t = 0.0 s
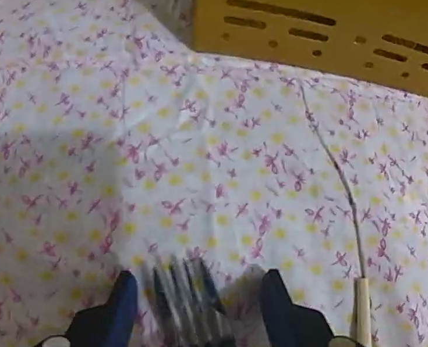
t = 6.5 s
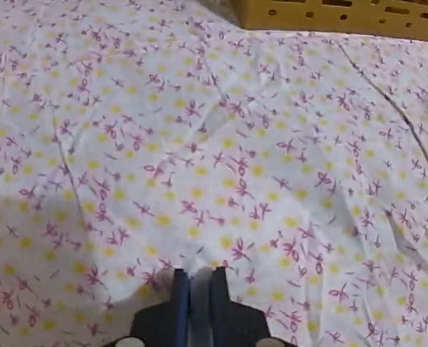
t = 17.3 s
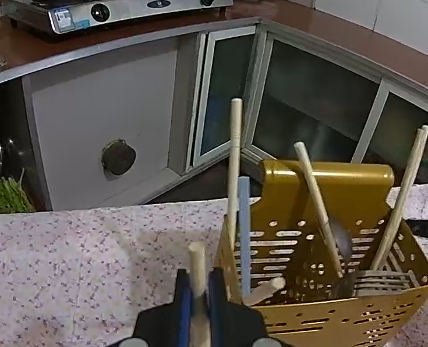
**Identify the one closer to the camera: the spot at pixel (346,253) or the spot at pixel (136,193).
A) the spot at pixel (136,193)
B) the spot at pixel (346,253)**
B)

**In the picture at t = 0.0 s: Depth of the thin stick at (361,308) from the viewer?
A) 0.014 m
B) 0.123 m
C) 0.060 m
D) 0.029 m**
B)

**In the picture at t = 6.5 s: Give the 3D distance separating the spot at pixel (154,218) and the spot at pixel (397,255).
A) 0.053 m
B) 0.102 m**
B)

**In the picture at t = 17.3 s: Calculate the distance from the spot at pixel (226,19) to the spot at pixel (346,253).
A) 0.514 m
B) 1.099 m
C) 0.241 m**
B)

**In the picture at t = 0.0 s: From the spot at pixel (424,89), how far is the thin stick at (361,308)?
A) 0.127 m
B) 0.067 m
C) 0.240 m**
A)

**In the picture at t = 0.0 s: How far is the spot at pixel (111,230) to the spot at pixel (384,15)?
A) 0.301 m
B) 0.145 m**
B)

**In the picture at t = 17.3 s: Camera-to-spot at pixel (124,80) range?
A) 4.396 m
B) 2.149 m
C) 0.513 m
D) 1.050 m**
D)

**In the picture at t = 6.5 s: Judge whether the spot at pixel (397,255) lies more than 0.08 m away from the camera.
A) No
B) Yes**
B)

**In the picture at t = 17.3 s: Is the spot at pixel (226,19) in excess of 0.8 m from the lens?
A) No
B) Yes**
B)

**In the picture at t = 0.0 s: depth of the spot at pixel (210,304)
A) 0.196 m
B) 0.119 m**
B)

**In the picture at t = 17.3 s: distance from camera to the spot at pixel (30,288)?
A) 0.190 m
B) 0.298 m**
B)

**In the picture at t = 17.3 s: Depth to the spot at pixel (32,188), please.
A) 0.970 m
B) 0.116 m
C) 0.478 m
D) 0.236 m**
A)

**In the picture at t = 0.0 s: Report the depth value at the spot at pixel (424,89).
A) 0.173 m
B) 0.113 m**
A)

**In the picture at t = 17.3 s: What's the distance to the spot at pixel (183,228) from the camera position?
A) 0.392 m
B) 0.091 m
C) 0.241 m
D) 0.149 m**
A)

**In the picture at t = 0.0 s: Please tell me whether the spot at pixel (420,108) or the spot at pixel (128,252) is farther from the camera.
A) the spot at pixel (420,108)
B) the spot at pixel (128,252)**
A)

